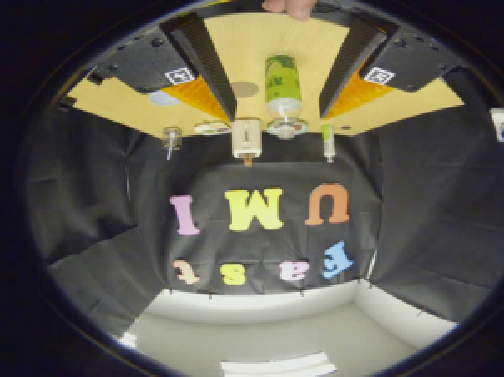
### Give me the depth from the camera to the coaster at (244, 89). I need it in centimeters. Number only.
38.1

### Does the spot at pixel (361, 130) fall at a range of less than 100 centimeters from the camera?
Yes

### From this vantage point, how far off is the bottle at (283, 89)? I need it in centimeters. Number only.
20.5

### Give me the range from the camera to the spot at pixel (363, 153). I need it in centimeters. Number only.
89.0

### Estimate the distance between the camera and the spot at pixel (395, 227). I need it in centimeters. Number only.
74.6

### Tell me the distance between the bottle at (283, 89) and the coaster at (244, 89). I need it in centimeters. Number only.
23.3

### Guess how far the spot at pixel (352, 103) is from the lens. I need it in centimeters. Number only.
9.5

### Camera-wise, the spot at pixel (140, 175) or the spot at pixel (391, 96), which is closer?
spot at pixel (391, 96)

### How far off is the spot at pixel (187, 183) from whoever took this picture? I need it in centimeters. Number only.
94.5

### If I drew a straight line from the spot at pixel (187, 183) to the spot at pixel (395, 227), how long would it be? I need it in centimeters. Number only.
131.4

